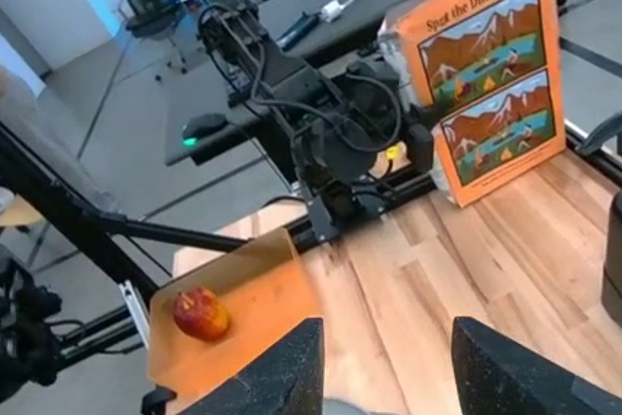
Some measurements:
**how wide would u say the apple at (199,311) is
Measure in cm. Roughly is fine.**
Close to 9 centimetres.

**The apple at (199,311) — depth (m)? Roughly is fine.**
Around 0.70 metres.

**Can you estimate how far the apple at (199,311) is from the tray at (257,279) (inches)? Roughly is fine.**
roughly 5 inches

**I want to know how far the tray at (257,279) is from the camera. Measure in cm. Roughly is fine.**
80 centimetres from the camera.

